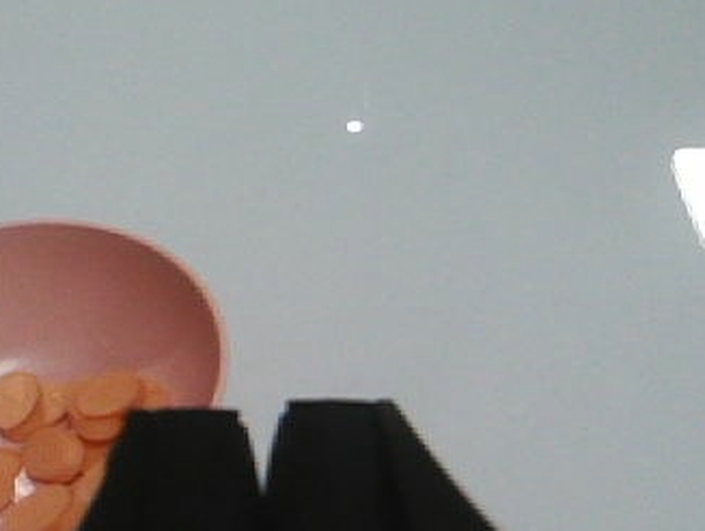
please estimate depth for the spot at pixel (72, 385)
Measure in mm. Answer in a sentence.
The depth is 367 mm.
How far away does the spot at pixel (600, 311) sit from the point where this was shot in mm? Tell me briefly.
Roughly 428 mm.
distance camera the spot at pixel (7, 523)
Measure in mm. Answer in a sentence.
That's 331 mm.
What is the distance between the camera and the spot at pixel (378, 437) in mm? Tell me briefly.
Somewhere near 109 mm.
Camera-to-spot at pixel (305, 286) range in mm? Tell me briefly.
430 mm from the camera.
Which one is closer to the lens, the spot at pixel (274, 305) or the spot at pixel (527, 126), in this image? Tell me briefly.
The spot at pixel (274, 305), I think.
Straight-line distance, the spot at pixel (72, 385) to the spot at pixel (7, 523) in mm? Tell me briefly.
Looks like 54 mm.
